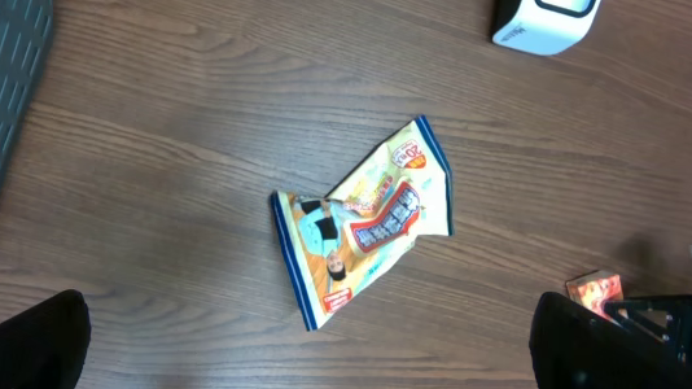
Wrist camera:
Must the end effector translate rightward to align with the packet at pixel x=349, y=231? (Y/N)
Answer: Y
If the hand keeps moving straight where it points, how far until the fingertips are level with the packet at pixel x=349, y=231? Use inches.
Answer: ~10.8 inches
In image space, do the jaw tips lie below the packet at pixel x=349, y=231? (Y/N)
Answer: Y
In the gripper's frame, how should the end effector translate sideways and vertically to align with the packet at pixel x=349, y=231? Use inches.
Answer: 1.8 inches to the right, 6.6 inches down
